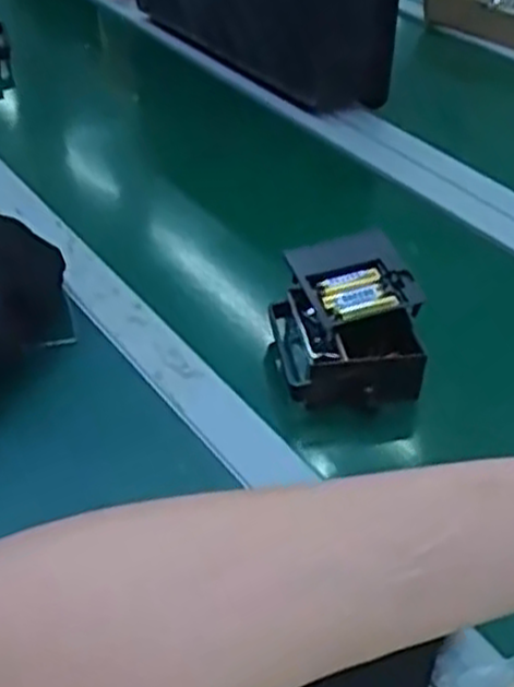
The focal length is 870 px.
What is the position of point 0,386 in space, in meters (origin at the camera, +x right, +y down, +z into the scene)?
(-0.164, 0.026, 0.575)

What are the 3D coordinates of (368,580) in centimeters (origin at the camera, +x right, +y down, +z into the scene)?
(4.0, 8.4, 31.9)

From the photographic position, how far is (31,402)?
594 millimetres

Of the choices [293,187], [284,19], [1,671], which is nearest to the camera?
[1,671]

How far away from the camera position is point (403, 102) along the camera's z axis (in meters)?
1.382

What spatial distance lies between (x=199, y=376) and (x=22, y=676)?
33.0 cm

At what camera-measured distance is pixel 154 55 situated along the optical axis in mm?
1181

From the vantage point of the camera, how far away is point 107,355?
63.8cm

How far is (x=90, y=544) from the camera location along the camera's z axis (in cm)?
31.1

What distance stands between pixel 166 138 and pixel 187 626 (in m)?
1.147

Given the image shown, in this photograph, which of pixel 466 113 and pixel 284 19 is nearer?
pixel 284 19

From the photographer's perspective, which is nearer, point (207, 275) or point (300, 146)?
point (300, 146)

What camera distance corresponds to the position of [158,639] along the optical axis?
0.994 feet

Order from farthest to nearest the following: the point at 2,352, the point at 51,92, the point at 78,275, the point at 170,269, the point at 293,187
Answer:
1. the point at 170,269
2. the point at 293,187
3. the point at 51,92
4. the point at 78,275
5. the point at 2,352

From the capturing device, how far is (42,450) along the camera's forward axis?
1.974 ft

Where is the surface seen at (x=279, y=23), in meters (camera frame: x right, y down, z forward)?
(0.027, -0.384, 1.009)

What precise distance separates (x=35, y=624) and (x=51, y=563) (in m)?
0.020

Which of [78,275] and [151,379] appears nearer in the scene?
[151,379]

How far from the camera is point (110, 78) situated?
1268 millimetres

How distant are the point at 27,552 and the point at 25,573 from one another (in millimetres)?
10

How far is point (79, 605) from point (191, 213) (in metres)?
1.270

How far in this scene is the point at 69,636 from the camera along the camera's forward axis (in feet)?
0.974

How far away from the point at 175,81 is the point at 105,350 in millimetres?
706
